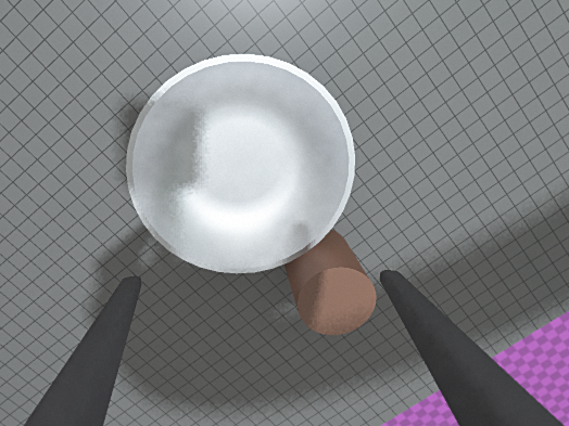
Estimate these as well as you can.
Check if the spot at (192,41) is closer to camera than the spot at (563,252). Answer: Yes.
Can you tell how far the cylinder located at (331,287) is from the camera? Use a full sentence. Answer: Looking through the camera, the cylinder located at (331,287) is about 23.1 cm away.
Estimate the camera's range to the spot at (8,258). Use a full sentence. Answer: The spot at (8,258) lies at roughly 24.9 cm from the camera.
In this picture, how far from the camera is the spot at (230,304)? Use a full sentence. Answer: Measured from the camera, the spot at (230,304) is 28.1 cm away.
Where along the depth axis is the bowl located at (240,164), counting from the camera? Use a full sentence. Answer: The estimated depth of the bowl located at (240,164) from the camera is 24.4 cm.
